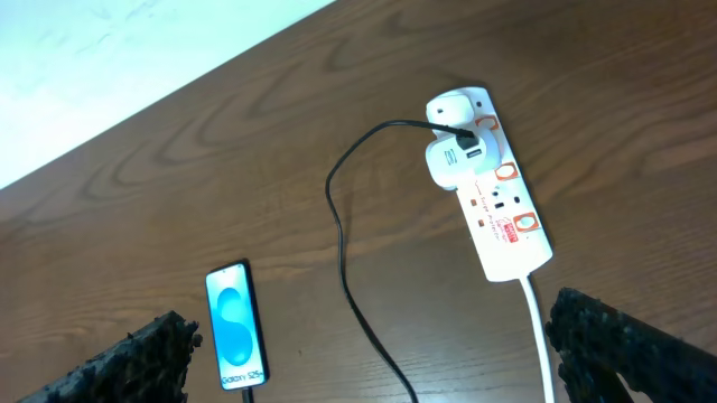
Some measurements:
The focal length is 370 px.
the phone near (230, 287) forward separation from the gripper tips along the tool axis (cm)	32.8
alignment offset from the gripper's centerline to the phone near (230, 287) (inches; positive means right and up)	(-6.8, -9.6)
